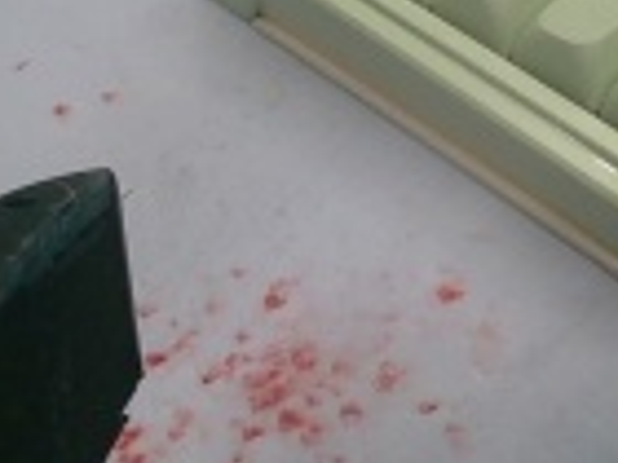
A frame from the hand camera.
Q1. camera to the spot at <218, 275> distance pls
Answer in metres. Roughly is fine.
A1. About 0.18 m.

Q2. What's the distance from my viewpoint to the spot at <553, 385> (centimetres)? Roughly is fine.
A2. Its depth is about 14 cm.

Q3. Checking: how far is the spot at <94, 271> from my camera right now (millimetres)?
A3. It's 100 mm away.

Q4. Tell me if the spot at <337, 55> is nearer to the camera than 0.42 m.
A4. Yes.

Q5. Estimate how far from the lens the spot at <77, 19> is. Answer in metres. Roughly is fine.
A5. Estimated at 0.25 m.

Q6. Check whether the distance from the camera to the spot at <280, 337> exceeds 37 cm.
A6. No.

